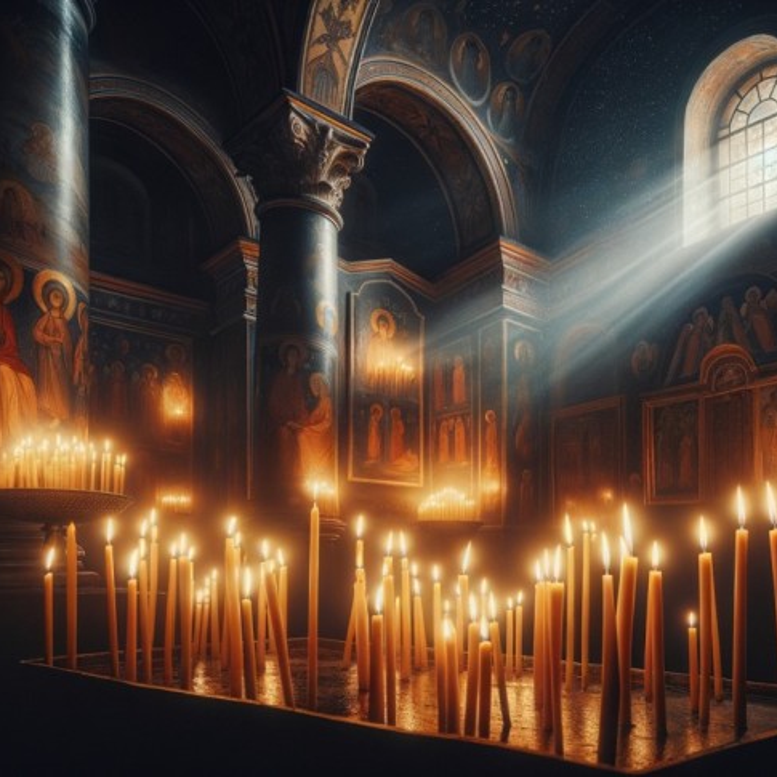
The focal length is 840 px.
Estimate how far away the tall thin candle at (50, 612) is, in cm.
264.5
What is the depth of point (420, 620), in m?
2.980
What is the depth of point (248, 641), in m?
2.277
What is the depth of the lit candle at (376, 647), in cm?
186.1
